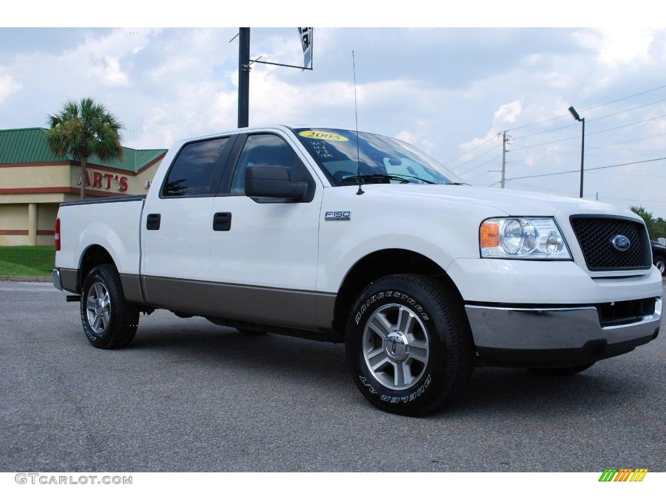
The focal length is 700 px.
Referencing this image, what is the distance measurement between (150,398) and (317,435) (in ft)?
4.71

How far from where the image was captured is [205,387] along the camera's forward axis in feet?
16.7

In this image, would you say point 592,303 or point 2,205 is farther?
point 2,205

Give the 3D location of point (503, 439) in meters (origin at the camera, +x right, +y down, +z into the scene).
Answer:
(0.93, 1.04, 3.79)

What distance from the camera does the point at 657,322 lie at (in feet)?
15.2

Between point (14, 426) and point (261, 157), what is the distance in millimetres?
2613

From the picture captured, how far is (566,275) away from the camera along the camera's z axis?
3.86m

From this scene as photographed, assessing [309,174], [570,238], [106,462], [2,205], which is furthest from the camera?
[2,205]

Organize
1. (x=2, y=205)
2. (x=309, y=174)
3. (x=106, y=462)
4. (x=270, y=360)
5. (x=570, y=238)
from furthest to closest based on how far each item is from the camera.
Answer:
(x=2, y=205) > (x=270, y=360) > (x=309, y=174) > (x=570, y=238) > (x=106, y=462)

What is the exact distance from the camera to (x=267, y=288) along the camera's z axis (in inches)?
199

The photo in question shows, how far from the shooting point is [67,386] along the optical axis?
5066 mm

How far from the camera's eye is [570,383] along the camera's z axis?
5258mm

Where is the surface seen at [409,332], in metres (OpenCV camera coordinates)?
(0.47, 0.51, 4.26)

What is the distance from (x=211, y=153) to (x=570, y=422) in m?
3.55

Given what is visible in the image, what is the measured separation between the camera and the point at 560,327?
383 cm

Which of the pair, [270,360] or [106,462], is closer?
[106,462]

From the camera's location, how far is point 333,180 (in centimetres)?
486

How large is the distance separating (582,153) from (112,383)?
3561 cm

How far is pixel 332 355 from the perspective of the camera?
21.8 ft

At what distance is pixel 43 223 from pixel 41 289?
78.5 ft

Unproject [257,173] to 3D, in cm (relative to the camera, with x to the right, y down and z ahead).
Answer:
(-51, -51, 467)

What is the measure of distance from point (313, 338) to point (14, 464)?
2276 millimetres

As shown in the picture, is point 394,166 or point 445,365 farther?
point 394,166
